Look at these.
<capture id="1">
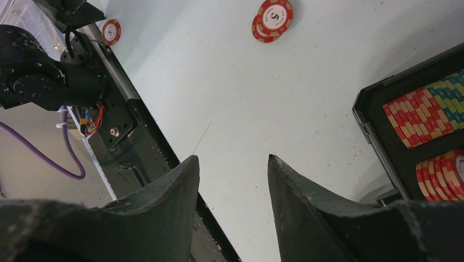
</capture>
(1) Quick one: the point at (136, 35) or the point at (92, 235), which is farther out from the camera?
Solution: The point at (136, 35) is farther.
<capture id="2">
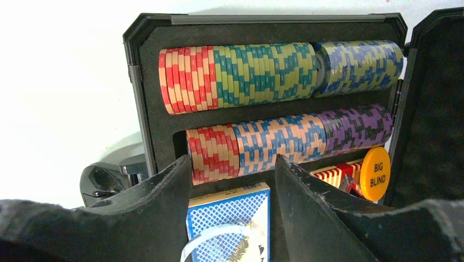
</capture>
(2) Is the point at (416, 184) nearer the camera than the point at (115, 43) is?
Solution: No
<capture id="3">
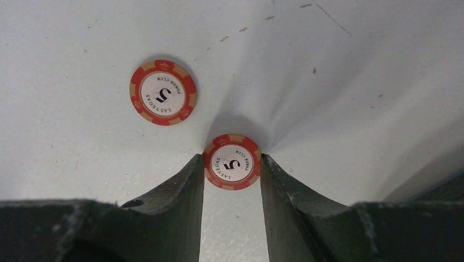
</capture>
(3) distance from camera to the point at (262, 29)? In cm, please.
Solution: Maybe 12.7 centimeters.
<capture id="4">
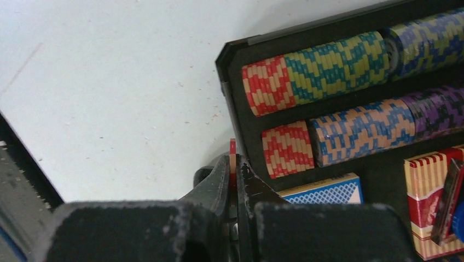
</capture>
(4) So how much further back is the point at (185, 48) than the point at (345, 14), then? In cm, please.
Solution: by 5.3 centimeters
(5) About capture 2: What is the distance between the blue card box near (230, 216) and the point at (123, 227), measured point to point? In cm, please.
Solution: Somewhere around 12.9 centimeters.
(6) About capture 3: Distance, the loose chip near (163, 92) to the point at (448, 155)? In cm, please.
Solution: Estimated: 18.8 centimeters.
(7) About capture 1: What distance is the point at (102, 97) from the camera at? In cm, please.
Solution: Somewhere near 36.2 centimeters.
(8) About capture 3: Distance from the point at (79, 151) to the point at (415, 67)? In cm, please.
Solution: About 21.6 centimeters, straight-line.
